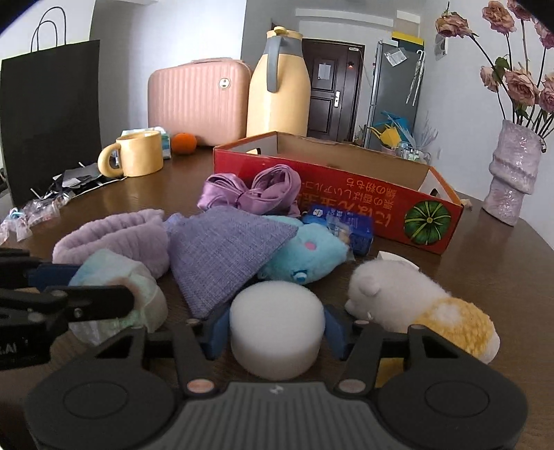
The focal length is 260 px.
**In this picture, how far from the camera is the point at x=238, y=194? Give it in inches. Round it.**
About 11 in.

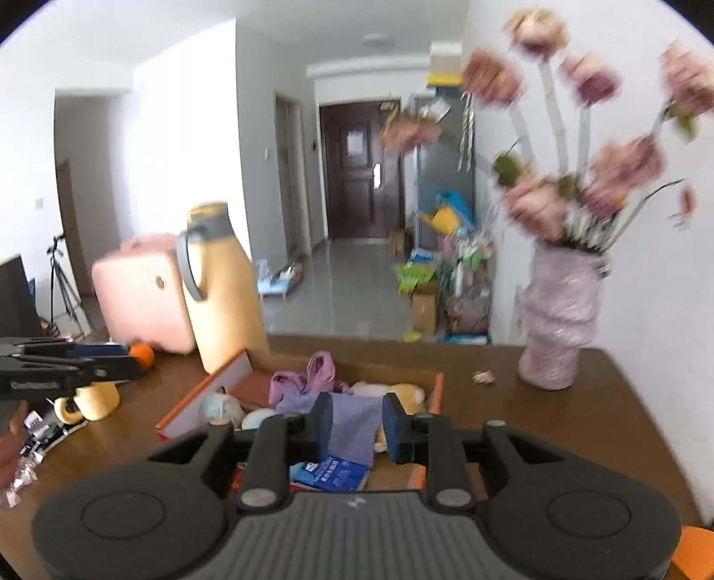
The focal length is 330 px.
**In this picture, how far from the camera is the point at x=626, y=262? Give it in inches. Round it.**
About 20 in.

